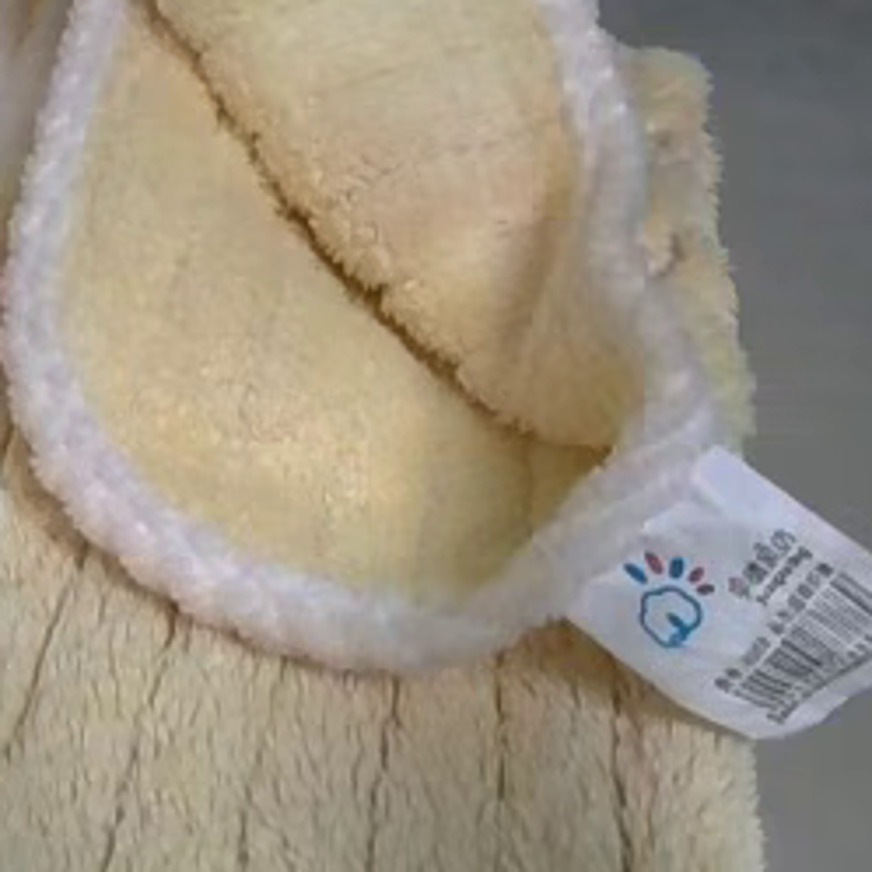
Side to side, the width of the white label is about 1.1 inches.
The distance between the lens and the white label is 5.7 inches.
